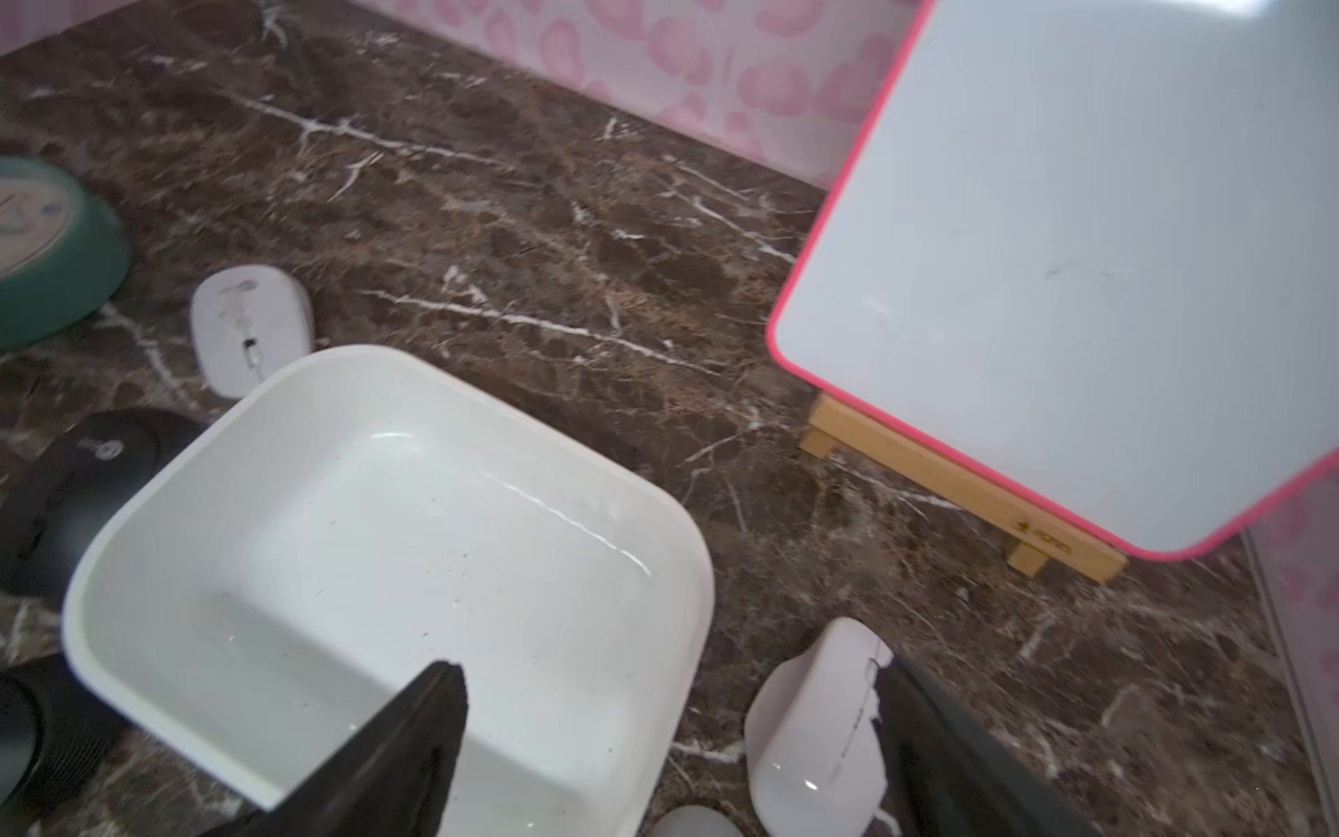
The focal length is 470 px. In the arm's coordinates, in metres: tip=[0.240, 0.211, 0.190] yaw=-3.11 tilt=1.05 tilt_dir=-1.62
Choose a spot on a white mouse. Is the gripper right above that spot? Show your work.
White mouse: at (805, 725)
Spot straight below the gripper: (617, 724)
Offset right in the image ≈ 0.091 m
Offset up in the image ≈ 0.000 m
Image right, in the arm's axes = (cos(yaw), sin(yaw)) = (cos(-3.11), sin(-3.11)) = (-1.000, -0.032)
Image up, in the arm's axes = (-sin(yaw), cos(yaw)) = (0.032, -1.000)
Move = offset right × image right + offset up × image up = 0.091 × (-1.000, -0.032) + 0.000 × (0.032, -1.000) = (-0.091, -0.003) m
Target = tip + move = (0.240, 0.211) + (-0.091, -0.003) = (0.149, 0.208) m
Distance to move = √((-0.091)² + (-0.003)²) = 0.091 m
Lined up (within 0.02 m)? 0.091 ≥ 0.02, so no
